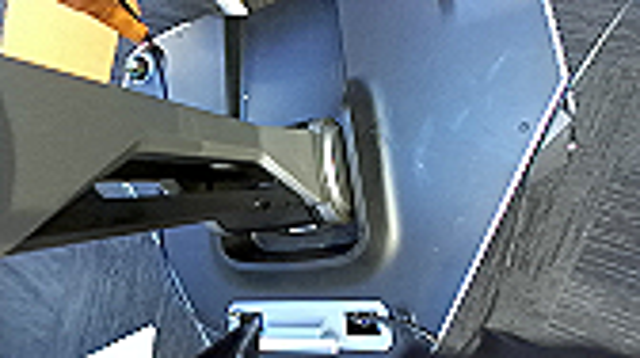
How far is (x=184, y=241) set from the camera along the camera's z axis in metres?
0.51

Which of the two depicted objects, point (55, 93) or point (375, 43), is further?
point (375, 43)

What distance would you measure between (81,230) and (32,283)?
56.69 inches

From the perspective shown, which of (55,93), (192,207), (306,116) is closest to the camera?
(55,93)

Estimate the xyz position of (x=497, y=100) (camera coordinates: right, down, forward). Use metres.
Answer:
(0.205, -0.089, 0.365)

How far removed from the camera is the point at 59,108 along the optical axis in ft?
0.46

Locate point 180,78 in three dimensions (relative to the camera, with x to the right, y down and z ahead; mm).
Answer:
(-218, -174, 556)

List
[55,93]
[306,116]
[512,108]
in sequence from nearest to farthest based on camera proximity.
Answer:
[55,93], [512,108], [306,116]

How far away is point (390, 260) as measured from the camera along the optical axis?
39.1cm

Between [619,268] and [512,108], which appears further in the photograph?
[619,268]

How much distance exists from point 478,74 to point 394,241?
21.4 cm

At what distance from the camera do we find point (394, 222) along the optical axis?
0.39m

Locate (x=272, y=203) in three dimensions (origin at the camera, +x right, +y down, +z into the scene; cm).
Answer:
(-3.4, 1.9, 29.5)

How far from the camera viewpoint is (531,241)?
0.60m

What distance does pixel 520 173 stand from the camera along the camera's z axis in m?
0.35

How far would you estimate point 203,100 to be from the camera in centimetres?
53.0

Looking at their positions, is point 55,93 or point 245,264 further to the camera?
point 245,264

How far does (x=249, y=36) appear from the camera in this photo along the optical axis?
552 mm

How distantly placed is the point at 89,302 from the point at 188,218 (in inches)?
45.16

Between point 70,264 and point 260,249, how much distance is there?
3.226 feet

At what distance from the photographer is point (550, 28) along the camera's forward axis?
0.35 m

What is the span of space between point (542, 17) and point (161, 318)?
42.09 inches

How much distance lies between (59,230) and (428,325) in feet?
1.17
